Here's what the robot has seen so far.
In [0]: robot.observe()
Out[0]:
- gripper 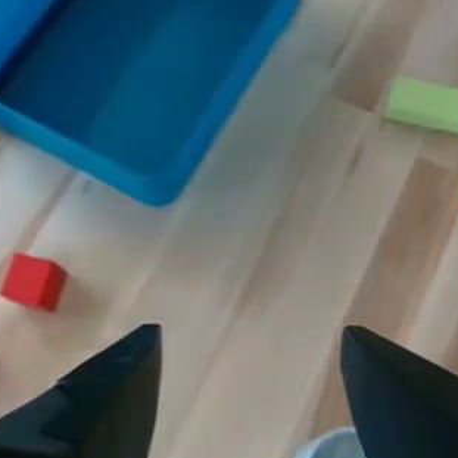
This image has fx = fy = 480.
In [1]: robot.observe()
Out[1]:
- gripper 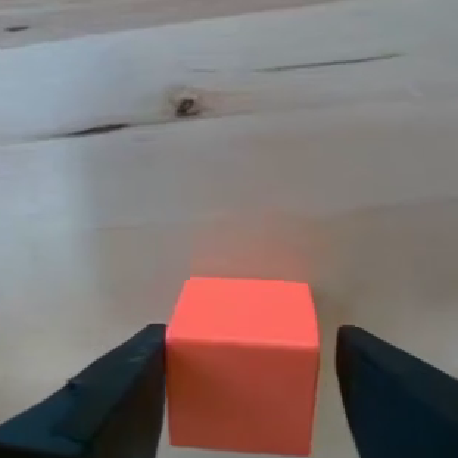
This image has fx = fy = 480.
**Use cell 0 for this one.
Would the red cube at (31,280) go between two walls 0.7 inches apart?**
No.

